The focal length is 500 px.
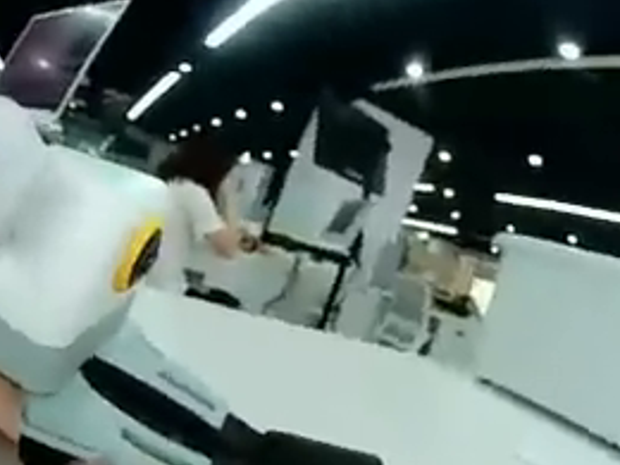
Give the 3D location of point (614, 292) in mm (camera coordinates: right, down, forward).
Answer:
(459, 73, 663)

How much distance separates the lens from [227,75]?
552.8 cm

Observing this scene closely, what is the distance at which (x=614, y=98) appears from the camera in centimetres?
348.4

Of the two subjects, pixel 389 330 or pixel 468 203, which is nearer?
pixel 389 330

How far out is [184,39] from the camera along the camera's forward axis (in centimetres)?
495.5

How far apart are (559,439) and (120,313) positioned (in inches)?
23.50

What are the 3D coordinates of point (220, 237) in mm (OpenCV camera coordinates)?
(-306, 10, 1718)

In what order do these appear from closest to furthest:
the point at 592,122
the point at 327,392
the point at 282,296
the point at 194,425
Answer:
the point at 194,425, the point at 327,392, the point at 282,296, the point at 592,122

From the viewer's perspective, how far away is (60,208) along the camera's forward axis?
13.1 cm

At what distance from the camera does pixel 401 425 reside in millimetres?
420

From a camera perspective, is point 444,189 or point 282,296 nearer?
point 282,296

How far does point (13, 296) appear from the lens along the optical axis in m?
0.126

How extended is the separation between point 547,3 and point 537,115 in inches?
63.16

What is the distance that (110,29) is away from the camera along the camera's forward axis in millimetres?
753

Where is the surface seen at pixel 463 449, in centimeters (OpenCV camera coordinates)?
(13.5, 19.1, 40.1)

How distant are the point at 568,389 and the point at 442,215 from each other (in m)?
4.760

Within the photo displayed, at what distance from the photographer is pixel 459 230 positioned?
5240mm

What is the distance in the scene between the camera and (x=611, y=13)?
102.99 inches

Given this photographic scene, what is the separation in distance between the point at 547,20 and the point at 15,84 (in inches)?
130.50

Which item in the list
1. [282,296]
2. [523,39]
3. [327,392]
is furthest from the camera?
[523,39]

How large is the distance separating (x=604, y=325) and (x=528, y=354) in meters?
0.159

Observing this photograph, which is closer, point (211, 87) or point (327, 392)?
point (327, 392)
